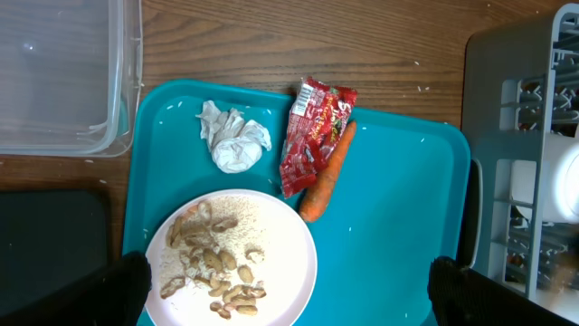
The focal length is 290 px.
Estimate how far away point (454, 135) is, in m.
0.389
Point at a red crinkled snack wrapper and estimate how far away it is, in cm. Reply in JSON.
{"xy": [322, 107], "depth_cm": 31.7}
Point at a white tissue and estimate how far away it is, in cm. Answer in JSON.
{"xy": [236, 139], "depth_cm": 29.8}
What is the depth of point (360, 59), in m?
0.362
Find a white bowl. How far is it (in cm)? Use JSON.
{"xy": [174, 311], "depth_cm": 31.5}
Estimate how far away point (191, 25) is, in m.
0.309
